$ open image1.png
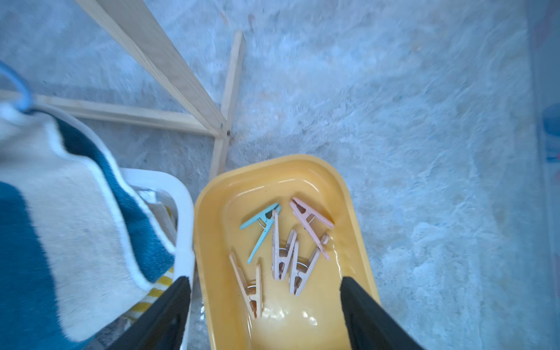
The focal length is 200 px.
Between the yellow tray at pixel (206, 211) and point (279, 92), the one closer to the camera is the yellow tray at pixel (206, 211).
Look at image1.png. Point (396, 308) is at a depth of 0.233 m.
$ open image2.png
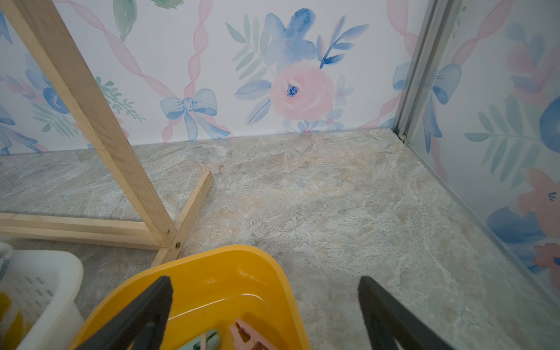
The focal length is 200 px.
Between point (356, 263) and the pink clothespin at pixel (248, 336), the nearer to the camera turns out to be the pink clothespin at pixel (248, 336).
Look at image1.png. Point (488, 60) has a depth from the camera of 0.254 m.
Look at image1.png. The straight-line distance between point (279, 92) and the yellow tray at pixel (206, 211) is 0.182 m.
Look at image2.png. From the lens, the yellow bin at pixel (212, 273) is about 0.192 m away.
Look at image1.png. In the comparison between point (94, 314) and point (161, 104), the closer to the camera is point (94, 314).
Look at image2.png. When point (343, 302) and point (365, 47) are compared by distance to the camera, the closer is point (343, 302).
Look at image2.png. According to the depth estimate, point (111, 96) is 0.486 m from the camera.
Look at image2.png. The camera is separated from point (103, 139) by 0.162 m.
